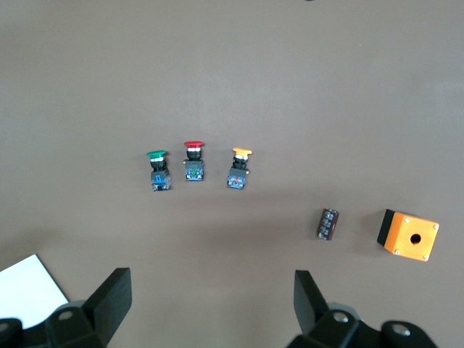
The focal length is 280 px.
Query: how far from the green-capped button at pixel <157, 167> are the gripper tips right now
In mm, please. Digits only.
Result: 423
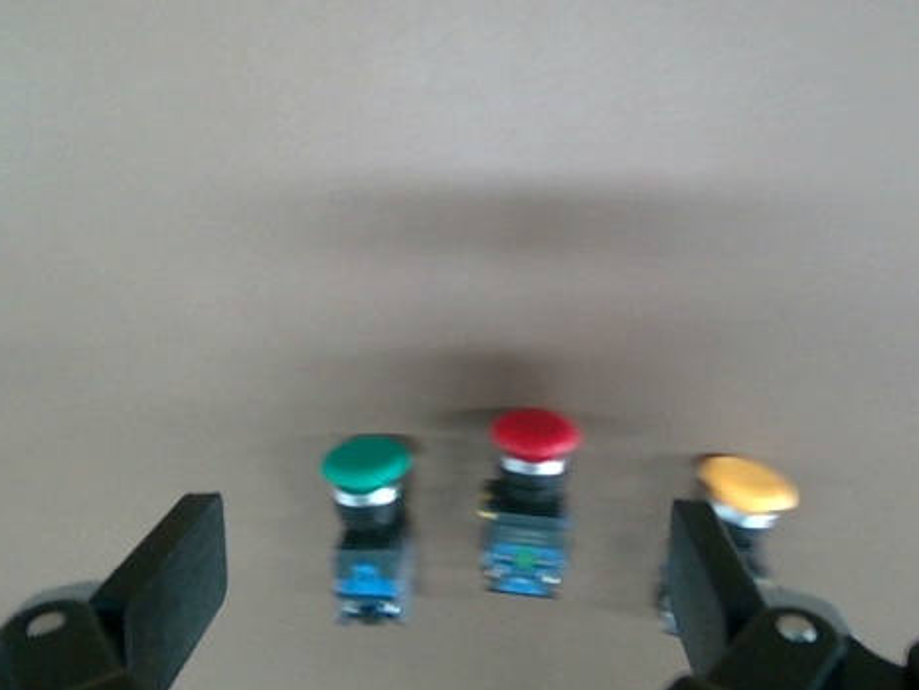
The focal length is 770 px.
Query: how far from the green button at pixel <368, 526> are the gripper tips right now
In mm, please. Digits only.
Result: 195
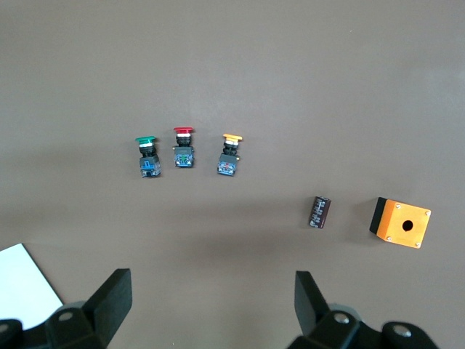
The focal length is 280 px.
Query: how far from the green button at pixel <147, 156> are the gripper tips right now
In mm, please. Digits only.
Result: 428
